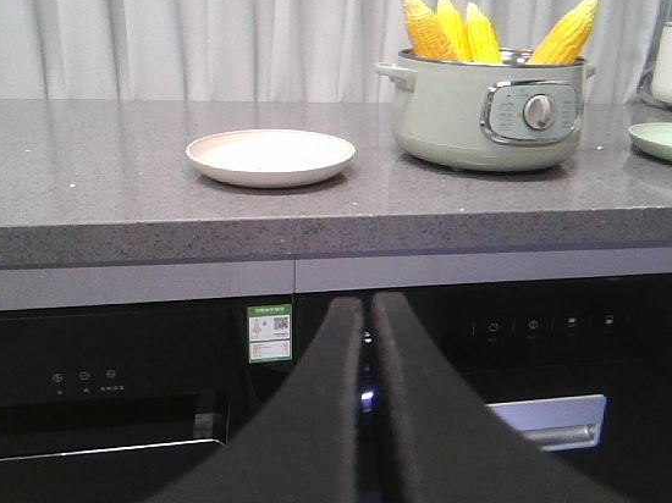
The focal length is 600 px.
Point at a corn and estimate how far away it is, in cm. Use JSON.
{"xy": [562, 45], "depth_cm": 75.0}
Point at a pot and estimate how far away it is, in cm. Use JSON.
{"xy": [467, 115], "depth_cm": 69.0}
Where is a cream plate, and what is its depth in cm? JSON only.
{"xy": [263, 158], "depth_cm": 74.3}
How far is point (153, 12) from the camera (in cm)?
109.0
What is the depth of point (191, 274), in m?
0.582
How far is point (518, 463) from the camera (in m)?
0.064
